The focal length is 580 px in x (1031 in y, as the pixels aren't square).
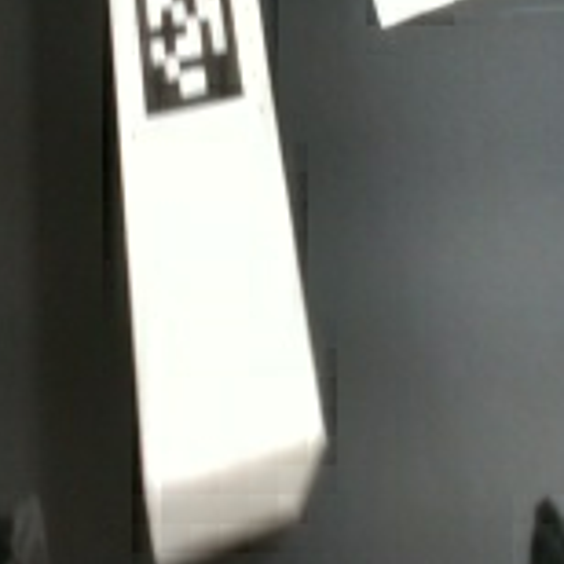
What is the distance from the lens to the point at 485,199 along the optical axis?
15.2cm

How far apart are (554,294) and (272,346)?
8.4 cm

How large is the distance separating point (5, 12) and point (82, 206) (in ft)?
0.131

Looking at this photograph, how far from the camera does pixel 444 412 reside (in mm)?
135

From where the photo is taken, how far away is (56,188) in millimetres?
137

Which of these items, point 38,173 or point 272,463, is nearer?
point 272,463

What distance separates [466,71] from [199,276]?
0.094m

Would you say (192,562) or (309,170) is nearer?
(192,562)

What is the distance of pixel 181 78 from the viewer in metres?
0.113

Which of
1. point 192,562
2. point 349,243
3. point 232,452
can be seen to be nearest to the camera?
point 232,452

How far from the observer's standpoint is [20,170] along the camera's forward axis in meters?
0.137

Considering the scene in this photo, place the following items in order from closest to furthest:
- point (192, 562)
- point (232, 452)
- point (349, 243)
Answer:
point (232, 452)
point (192, 562)
point (349, 243)

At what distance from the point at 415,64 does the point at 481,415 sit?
0.057 m

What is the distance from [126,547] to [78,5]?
8.2cm

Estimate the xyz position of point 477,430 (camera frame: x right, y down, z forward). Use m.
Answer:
(0.045, 0.019, 0.135)

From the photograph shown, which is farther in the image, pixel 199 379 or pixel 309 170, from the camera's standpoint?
pixel 309 170

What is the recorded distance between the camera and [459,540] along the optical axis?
12.8 cm

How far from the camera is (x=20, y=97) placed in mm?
142

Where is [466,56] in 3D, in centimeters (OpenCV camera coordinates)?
(5.1, -3.5, 16.3)

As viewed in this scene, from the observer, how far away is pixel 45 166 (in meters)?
0.138

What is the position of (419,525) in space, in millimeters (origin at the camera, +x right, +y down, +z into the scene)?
(30, 30, 128)

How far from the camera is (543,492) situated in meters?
0.134
